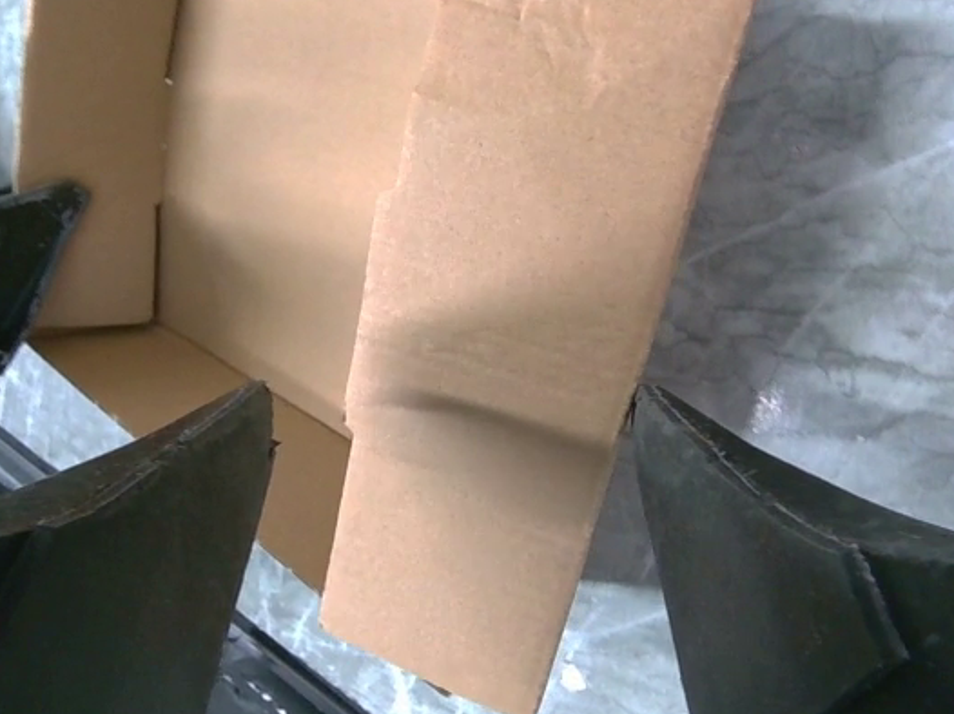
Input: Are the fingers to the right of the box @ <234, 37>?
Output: Yes.
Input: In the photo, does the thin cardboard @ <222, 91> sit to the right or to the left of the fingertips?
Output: Left.
